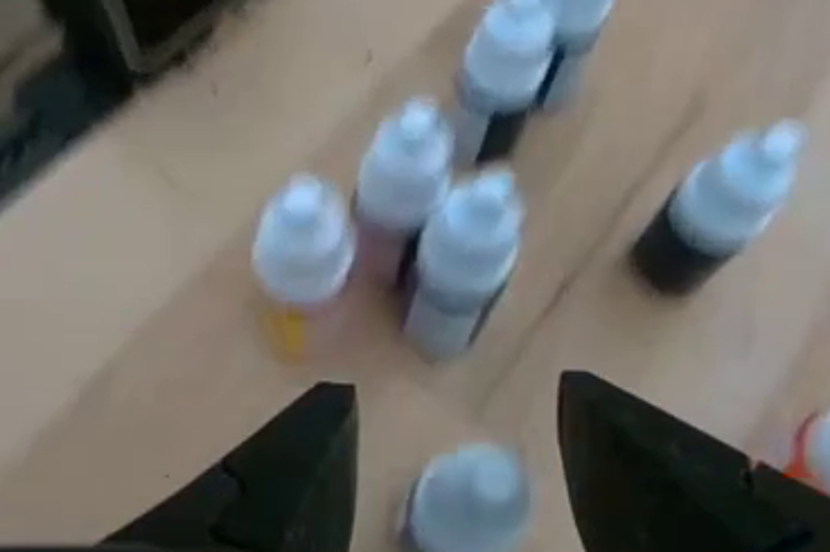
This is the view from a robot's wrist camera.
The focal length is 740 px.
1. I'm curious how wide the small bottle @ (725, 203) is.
0.7 inches
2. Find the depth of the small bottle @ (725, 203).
5.5 inches
